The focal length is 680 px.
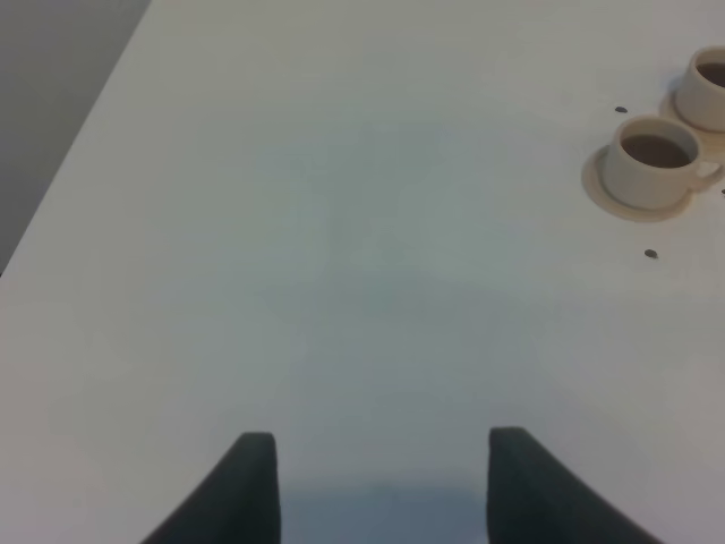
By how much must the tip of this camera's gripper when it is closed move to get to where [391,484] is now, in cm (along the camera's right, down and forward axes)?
(0.6, 5.8, 16.7)

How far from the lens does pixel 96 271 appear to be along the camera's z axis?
365 mm

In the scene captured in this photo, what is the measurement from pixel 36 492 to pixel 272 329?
0.122 metres

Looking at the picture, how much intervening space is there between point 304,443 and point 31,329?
15.2 cm

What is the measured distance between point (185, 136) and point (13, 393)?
0.602 ft

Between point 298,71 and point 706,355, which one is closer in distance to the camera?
point 706,355

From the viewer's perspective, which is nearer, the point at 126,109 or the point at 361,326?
the point at 361,326

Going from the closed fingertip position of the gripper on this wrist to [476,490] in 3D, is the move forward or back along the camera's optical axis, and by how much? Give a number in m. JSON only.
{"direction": "forward", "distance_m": 0.163}

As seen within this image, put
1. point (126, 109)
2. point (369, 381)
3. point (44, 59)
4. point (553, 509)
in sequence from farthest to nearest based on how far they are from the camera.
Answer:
point (44, 59)
point (126, 109)
point (369, 381)
point (553, 509)

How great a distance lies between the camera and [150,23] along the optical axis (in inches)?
19.72

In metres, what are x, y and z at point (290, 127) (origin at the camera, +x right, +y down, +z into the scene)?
(-0.049, -0.093, 0.430)

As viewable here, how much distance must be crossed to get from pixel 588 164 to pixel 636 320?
10.8cm

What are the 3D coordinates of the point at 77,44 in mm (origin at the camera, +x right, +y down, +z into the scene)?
(-234, -186, 557)

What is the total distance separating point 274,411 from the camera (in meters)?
0.313

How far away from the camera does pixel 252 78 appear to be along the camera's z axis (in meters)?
0.460

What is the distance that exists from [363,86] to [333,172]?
3.20 inches

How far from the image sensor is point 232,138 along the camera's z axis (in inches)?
16.74

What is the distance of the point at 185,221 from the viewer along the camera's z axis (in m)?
0.384

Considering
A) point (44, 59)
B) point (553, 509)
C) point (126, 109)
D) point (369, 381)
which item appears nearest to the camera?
point (553, 509)

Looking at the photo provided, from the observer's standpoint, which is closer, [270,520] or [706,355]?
[270,520]

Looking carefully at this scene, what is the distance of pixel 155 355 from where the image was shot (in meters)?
0.332

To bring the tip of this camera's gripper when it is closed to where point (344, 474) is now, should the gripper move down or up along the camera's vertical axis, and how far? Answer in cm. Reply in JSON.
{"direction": "down", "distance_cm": 5.4}

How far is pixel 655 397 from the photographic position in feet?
1.018

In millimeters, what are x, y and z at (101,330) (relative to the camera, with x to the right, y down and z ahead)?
(-132, 27, 342)

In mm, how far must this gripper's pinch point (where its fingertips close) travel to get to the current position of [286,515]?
177

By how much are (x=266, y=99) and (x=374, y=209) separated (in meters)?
0.121

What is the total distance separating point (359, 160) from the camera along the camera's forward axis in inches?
16.14
